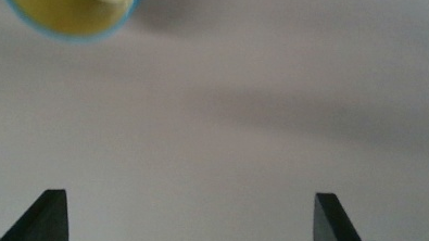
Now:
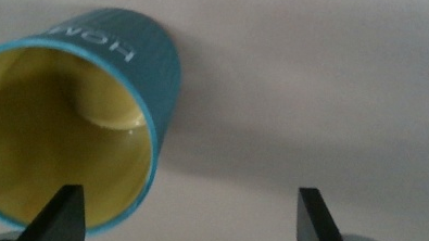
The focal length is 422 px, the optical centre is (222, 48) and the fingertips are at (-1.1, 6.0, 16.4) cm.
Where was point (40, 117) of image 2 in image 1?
out of view
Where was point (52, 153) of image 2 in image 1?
[68, 0]
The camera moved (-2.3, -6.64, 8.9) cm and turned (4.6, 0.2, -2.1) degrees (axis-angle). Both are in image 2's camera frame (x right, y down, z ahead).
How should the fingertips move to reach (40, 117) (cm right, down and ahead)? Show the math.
Match in image 1: out of view, so can't triangulate
Estimated depth: about 22.3 cm
Right of the camera = (x - centre x) * depth / focal length = (40 - 222) * 22.3 / 422 = -9.6 cm
Down from the camera = (y - centre y) * depth / focal length = (117 - 48) * 22.3 / 422 = 3.6 cm
Offset = (right, down, depth) - fingertips = (-9.6, 3.6, 22.3) - (-1.1, 6.0, 16.4) = (-8.5, -2.4, 5.9) cm
Between the fingers? no
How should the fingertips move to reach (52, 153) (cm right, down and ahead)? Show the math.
Match in image 1: (68, 0)
Lens distortion: small
Without the rotation = (68, 0) rotated by (-4.6, -0.2, 2.1) degrees = (69, 28)
Shift in y = 28 - 153 = -125 px
Pixels from centre = 28 - 48 = -20 px
Depth = (focal length * move down - pixels from centre * move ahead) / shift = (422 * (-6.64) - (-20) * 8.9) / (-125) = (-2802.08 - (-178)) / (-125) = -2624.08 / (-125) = 21.0 cm
Right of the camera = (x - centre x) * depth / focal length = (52 - 222) * 21.0 / 422 = -8.5 cm
Down from the camera = (y - centre y) * depth / focal length = (153 - 48) * 21.0 / 422 = 5.2 cm
Offset = (right, down, depth) - fingertips = (-8.5, 5.2, 21.0) - (-1.1, 6.0, 16.4) = (-7.4, -0.8, 4.6) cm
Between the fingers? no
